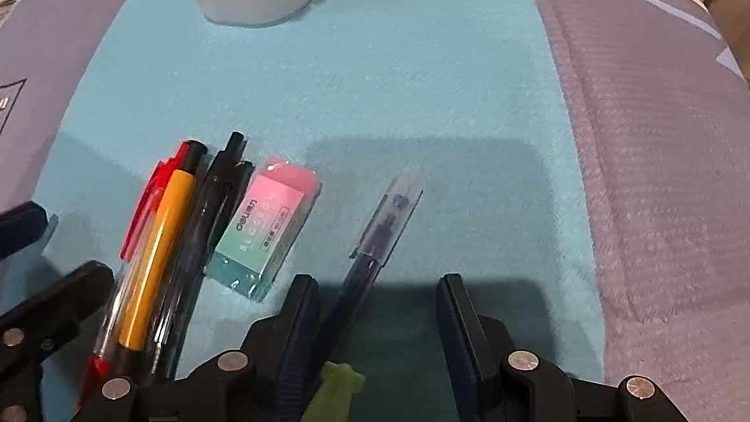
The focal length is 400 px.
- Judging by the image, how wide do you think the pink-and-green eraser is? No need to be exact.
- 2cm
- Camera-to-pink-and-green eraser range? No need to be exact.
- 12cm
- At what distance from the camera does the blue pen appear? No need to be exact.
- 13cm
- Estimate depth: the teal mat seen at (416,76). No need to be exact.
- 16cm
